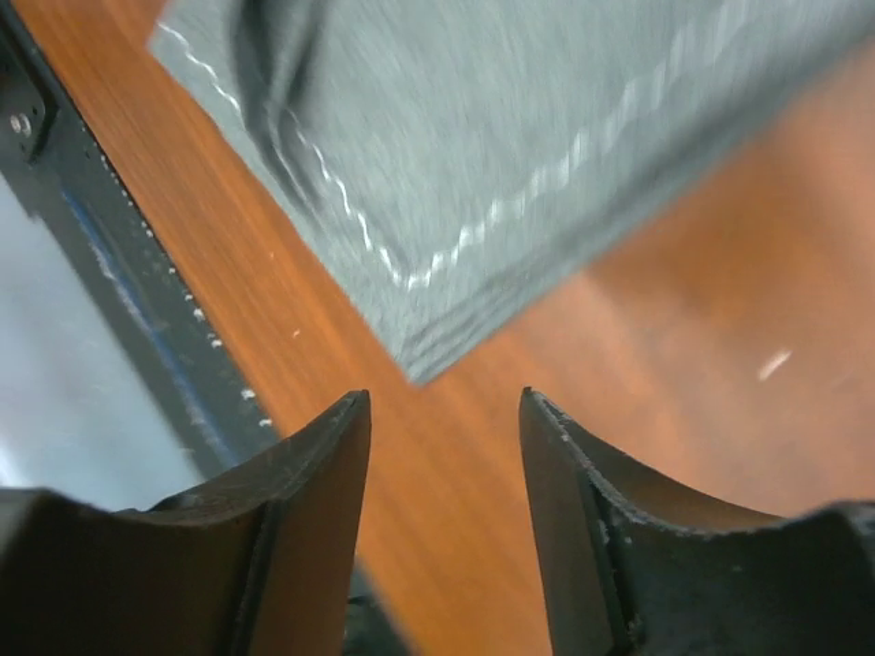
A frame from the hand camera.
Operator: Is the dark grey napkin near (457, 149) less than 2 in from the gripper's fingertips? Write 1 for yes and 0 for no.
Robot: 0
